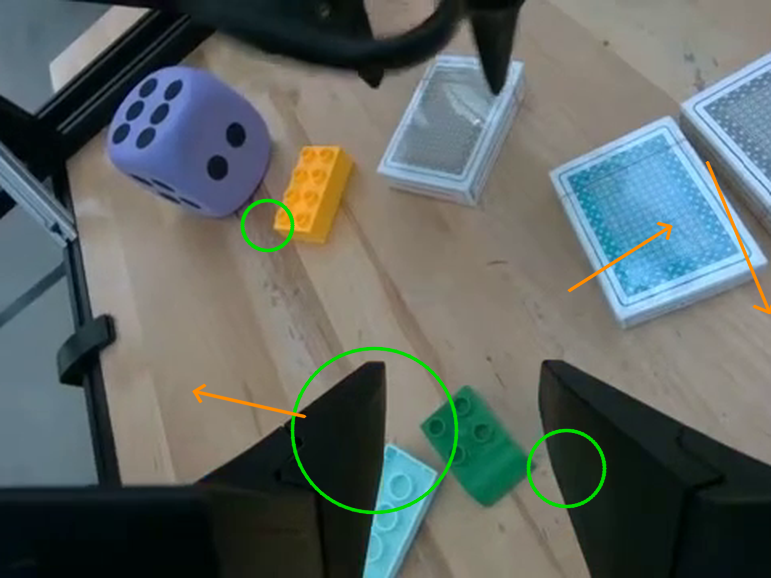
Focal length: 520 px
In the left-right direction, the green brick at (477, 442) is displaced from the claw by 0.8in to the right.
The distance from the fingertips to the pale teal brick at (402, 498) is 6.5in.
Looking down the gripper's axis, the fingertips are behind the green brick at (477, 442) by 4.2in.
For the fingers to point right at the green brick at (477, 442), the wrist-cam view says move down.
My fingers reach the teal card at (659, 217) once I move 4.2in to the right, 0.1in up and 5.8in forward.
